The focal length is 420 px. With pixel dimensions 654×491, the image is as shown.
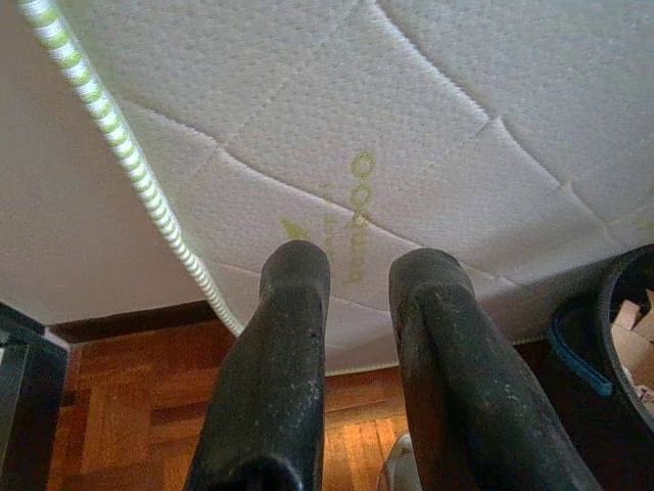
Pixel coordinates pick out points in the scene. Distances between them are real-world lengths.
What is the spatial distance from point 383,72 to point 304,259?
129mm

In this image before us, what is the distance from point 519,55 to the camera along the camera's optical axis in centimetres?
19.3

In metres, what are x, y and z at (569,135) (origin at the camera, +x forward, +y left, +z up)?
(0.249, -0.143, 0.065)

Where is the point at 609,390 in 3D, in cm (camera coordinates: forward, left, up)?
(39.5, -26.5, -14.0)

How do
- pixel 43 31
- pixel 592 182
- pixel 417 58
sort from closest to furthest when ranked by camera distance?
pixel 43 31
pixel 417 58
pixel 592 182

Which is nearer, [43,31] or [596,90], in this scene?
[43,31]

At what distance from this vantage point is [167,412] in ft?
2.202

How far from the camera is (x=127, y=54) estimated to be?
16.2 centimetres

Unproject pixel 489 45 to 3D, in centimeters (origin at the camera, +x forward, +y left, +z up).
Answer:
(18.5, -7.1, 8.9)

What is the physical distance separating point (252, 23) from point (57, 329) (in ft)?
2.427

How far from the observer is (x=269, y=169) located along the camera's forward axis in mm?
232

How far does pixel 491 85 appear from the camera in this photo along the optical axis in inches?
8.07

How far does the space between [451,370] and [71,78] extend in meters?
0.180

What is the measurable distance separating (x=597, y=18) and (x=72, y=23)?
0.704 feet

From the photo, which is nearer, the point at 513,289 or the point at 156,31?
the point at 156,31

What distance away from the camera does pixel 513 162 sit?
26.2 cm

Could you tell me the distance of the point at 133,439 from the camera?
65.5 centimetres

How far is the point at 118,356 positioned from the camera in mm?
711

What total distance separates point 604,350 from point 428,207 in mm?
256

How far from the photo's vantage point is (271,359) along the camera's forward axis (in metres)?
0.060

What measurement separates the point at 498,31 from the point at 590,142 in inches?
4.83

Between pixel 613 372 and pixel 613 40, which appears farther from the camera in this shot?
pixel 613 372

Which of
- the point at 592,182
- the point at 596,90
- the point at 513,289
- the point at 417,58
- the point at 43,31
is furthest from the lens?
the point at 513,289
